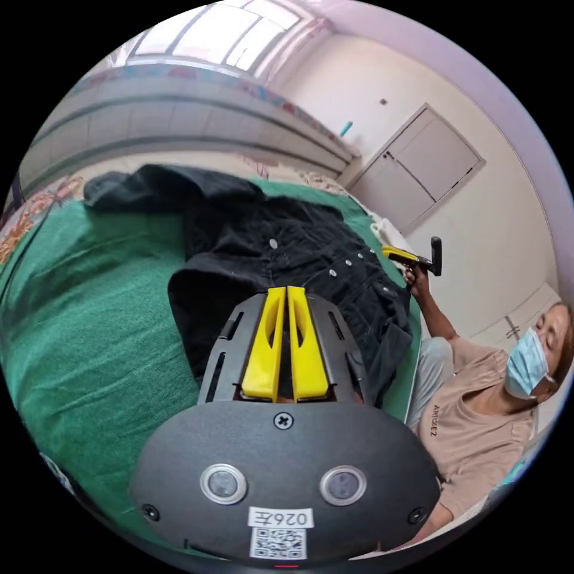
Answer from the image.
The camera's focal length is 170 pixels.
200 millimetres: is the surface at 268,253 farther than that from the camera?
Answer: Yes
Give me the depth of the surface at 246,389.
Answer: 61 millimetres
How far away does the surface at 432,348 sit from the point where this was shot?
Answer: 447 millimetres
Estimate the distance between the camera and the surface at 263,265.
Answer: 288 millimetres
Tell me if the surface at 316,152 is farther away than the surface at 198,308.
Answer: Yes
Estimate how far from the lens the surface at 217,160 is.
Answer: 443 millimetres
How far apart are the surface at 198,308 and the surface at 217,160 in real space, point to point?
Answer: 552 millimetres
